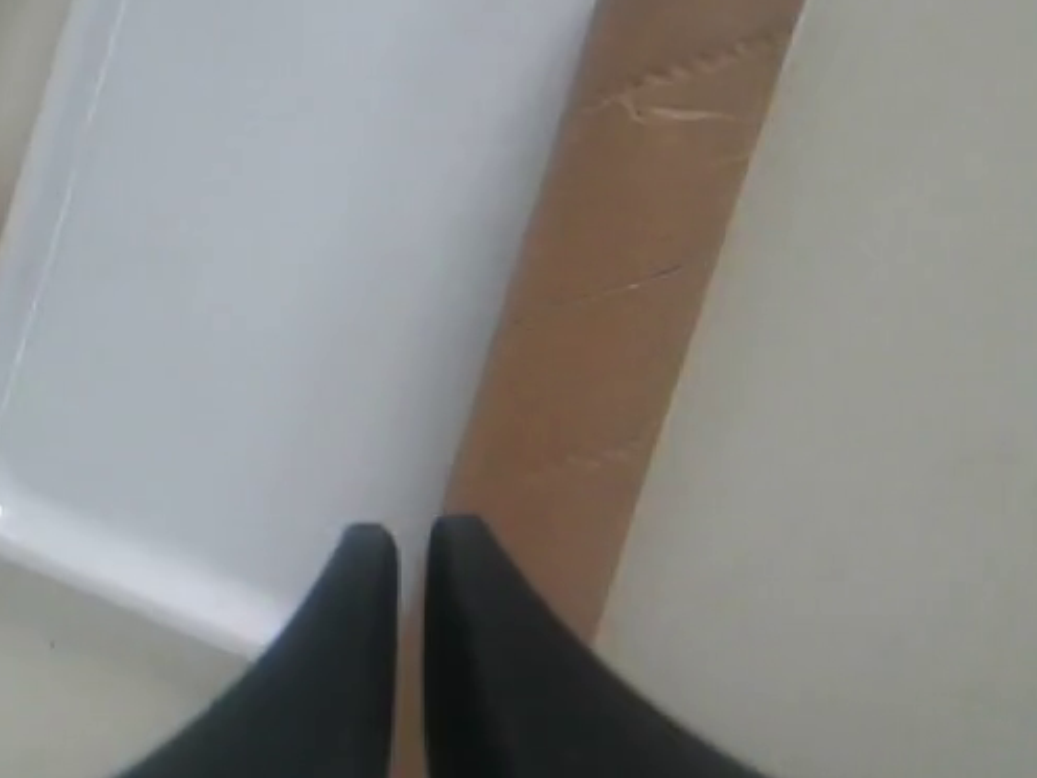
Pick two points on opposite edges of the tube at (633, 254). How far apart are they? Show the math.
True size ~ 4.3 cm
Edges: (532, 223), (710, 278)
Size in the image = sqrt((710 - 532)**2 + (278 - 223)**2) = 186 px
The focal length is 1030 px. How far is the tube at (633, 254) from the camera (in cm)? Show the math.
Distance = focal length * true size / size in the image = 1030 * 4.3 / 186 = 23.8 cm
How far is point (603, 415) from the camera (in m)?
0.24
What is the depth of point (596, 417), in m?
0.24
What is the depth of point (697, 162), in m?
0.23
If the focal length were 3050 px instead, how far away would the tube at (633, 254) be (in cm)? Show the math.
Distance = focal length * true size / size in the image = 3050 * 4.3 / 186 = 70.5 cm
